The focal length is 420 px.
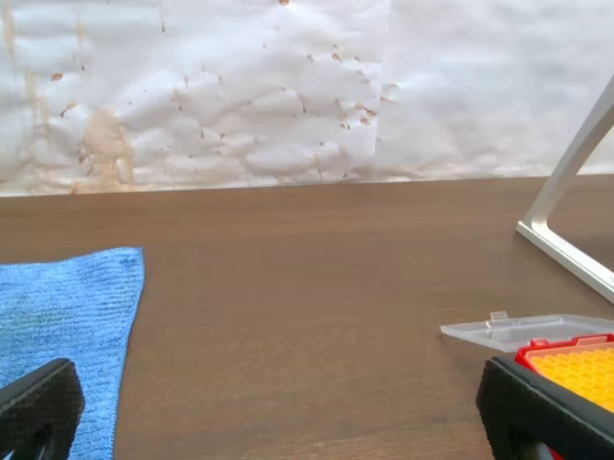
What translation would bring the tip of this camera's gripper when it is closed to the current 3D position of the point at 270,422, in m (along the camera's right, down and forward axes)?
(-0.017, 0.094, 0.182)

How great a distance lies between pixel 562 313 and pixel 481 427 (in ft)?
0.570

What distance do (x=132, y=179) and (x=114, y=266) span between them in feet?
0.705

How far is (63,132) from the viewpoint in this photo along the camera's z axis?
0.529 meters

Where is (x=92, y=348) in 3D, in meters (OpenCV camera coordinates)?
(-0.171, 0.094, 0.315)

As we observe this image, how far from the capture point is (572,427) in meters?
0.069

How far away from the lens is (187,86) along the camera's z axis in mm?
543

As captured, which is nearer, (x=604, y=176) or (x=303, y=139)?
(x=303, y=139)

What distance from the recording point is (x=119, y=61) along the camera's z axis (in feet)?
1.679

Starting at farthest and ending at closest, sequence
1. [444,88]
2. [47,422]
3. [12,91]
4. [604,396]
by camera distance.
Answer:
[444,88]
[12,91]
[604,396]
[47,422]

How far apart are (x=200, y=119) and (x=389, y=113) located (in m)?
0.275

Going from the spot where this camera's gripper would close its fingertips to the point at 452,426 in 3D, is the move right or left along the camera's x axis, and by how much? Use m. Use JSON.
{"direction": "right", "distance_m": 0.106}

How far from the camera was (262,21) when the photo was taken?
1.745 feet

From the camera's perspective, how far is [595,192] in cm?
67.8

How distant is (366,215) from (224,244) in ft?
0.644

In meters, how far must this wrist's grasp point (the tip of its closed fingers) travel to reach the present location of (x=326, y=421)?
0.210

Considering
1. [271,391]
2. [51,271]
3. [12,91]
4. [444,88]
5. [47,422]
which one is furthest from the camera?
[444,88]

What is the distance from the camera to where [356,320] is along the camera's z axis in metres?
0.376

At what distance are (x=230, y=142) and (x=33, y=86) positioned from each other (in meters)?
0.262

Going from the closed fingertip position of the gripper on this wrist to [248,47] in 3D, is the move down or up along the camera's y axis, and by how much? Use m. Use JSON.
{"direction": "up", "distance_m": 0.276}

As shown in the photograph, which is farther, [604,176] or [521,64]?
[604,176]

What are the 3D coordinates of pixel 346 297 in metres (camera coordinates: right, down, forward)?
(0.036, 0.065, 0.404)

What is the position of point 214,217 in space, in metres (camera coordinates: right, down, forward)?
(-0.120, -0.016, 0.526)

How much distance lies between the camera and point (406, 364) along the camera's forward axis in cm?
33.5

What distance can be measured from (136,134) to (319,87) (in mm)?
262

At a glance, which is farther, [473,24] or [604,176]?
[604,176]

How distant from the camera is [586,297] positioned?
1.421ft
